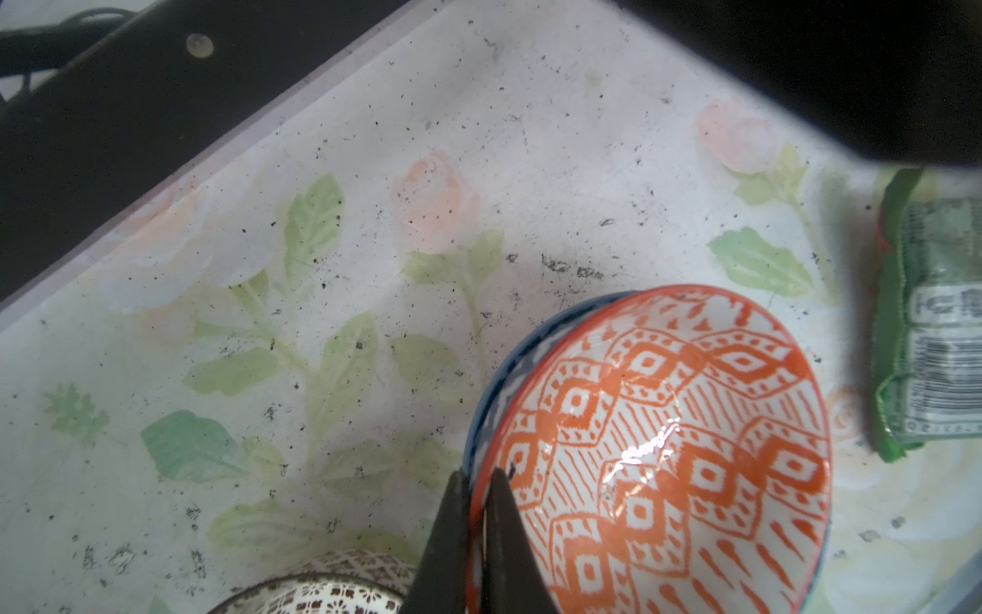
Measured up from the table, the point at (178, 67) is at 2.2 inches.
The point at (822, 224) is 0.0 inches above the table.
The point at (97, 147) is 2.0 inches above the table.
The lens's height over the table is 6.7 inches.
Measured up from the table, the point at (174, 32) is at 2.6 inches.
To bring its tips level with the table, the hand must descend 2.8 inches.
